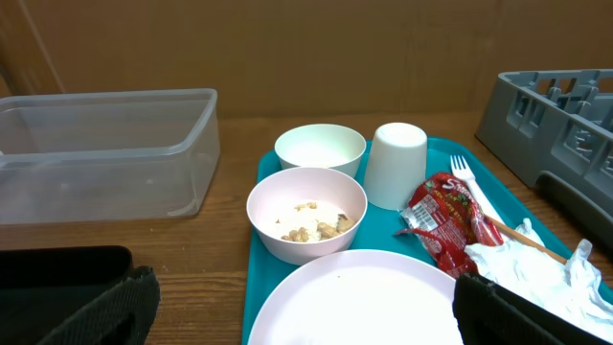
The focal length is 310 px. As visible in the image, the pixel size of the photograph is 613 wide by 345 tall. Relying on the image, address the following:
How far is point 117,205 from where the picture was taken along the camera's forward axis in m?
0.355

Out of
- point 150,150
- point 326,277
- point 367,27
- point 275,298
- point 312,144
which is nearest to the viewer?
point 275,298

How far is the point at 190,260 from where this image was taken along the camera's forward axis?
1.031ft

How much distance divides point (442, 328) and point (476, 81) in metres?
0.504

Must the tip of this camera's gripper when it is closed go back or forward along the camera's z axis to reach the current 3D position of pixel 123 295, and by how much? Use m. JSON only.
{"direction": "back", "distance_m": 0.018}

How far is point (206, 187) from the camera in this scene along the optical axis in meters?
0.399

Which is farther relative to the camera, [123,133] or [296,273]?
[123,133]

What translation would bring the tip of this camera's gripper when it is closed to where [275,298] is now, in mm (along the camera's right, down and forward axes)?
(-25, 66, 153)

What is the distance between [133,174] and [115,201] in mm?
51

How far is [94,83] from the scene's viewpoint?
1.831ft

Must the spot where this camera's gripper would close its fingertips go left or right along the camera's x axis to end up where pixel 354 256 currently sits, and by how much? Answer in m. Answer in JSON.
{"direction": "right", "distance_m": 0.044}

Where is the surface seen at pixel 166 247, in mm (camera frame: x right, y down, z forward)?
(-150, 79, 329)

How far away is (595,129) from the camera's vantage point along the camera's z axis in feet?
1.036

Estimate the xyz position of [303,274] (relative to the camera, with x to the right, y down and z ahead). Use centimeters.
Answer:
(-0.4, 8.6, 26.6)

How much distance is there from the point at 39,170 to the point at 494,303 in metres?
0.403

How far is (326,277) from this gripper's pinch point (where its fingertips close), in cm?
18.9

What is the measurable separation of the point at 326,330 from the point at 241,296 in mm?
82

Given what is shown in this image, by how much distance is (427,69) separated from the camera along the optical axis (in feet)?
1.872

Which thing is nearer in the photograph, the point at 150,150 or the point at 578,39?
the point at 150,150

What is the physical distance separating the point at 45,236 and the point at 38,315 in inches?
4.63

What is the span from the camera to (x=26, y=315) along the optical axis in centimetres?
26.4

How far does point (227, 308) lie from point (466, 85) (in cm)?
56.9

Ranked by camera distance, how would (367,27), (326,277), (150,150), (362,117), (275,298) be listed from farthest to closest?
(362,117)
(367,27)
(150,150)
(326,277)
(275,298)

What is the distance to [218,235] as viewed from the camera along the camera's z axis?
34.3cm

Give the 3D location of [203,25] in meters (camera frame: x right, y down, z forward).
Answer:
(-0.173, -0.246, 0.515)

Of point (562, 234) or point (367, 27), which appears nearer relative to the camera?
point (562, 234)

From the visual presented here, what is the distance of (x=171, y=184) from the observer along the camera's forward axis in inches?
13.31
